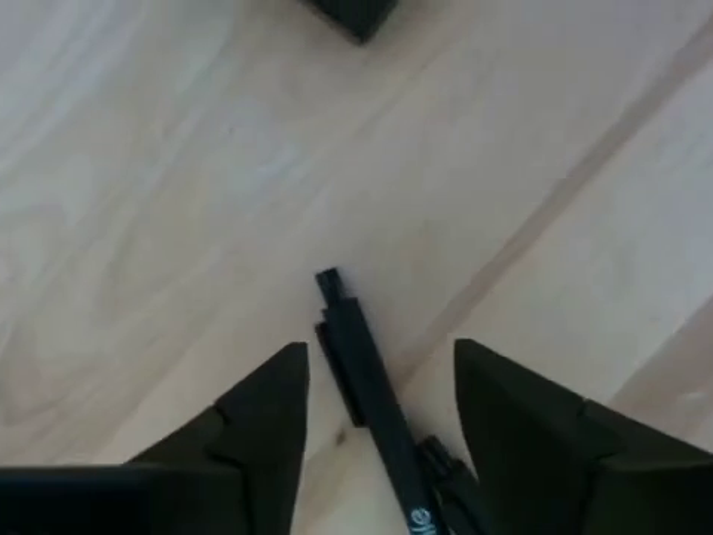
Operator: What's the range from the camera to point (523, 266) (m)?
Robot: approx. 0.132 metres
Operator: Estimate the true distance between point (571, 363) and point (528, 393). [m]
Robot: approx. 0.062 metres
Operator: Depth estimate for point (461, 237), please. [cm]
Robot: approx. 13.3 centimetres
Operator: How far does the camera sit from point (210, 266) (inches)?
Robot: approx. 5.4 inches
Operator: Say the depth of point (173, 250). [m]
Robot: approx. 0.137 metres
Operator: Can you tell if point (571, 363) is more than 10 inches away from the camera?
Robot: no
